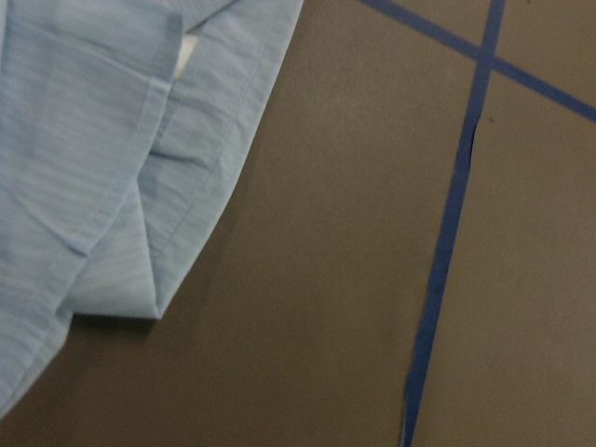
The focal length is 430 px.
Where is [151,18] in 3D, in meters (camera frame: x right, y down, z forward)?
(-0.067, -0.092, 0.194)

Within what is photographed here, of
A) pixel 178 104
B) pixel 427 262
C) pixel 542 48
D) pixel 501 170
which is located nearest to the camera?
pixel 178 104

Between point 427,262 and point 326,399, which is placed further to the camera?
point 427,262

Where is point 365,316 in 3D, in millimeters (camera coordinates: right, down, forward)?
(30, 43, 198)

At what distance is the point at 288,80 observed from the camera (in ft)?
0.69

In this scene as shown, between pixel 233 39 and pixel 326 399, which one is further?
pixel 233 39

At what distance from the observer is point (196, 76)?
196 millimetres

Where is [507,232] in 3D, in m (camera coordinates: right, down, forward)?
(0.112, 0.005, 0.231)

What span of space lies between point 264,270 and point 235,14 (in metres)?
0.12

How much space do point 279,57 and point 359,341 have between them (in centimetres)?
14.0

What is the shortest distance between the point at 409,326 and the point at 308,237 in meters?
0.06

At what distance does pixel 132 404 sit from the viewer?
0.16m

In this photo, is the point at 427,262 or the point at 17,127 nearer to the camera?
the point at 17,127

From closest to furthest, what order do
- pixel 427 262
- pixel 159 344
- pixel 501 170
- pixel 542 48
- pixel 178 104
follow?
pixel 159 344, pixel 178 104, pixel 427 262, pixel 501 170, pixel 542 48

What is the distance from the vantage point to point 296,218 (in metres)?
0.20

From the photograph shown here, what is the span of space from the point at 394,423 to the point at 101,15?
0.22m

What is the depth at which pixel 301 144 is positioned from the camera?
206 mm

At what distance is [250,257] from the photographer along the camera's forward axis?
0.19 meters

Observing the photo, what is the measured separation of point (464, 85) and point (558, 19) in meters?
0.10

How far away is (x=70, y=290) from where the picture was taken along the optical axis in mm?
164

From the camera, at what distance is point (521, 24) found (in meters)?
0.27

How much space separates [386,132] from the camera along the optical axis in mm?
222

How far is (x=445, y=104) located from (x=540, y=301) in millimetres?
117
